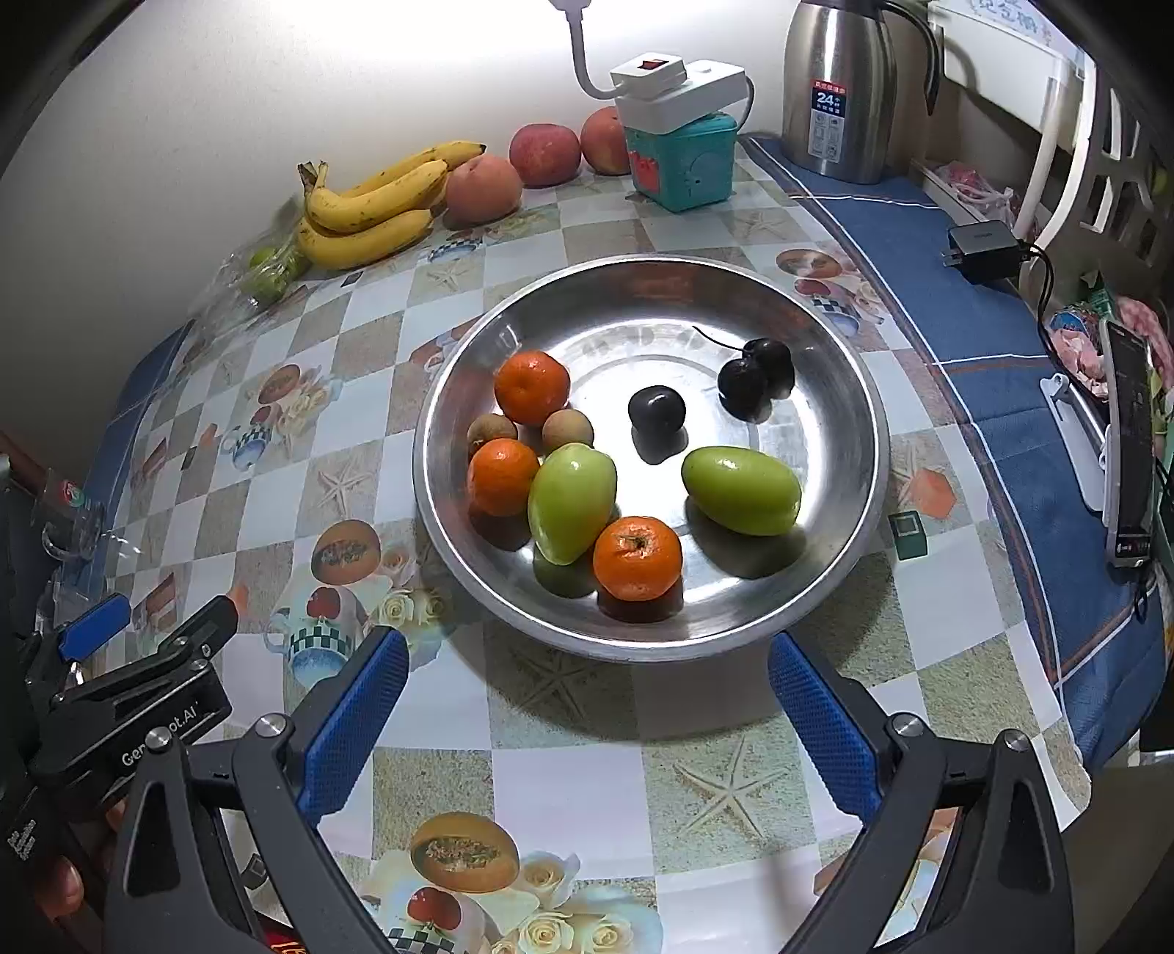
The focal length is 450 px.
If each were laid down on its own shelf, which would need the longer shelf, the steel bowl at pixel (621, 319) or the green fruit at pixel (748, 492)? The steel bowl.
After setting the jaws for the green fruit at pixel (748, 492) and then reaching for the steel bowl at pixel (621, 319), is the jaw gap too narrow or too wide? Too narrow.
